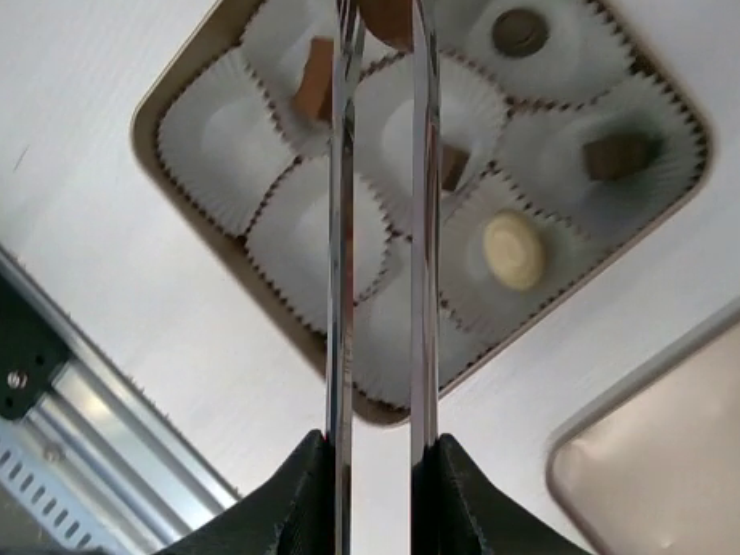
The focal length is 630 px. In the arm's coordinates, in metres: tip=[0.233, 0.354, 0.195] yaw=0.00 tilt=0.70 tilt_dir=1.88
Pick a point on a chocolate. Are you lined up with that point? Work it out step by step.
Chocolate: at (522, 28)
Spot straight below the gripper: (468, 343)
Error right in the picture ~ 0.017 m
Error up in the picture ~ 0.135 m
Picture right, in the arm's axes = (cos(yaw), sin(yaw)) = (cos(0.00), sin(0.00)) = (1.000, 0.000)
Picture up, in the arm's axes = (-sin(yaw), cos(yaw)) = (0.000, 1.000)
Move = error right * picture right + error up * picture up = 0.017 * (1.000, 0.000) + 0.135 * (0.000, 1.000) = (0.017, 0.135) m
New position = tip + move = (0.233, 0.354) + (0.017, 0.135) = (0.250, 0.489) m
Distance to move = sqrt(0.017**2 + 0.135**2) = 0.136 m
Lined up (within 0.02 m)? 0.136 >= 0.02, so no
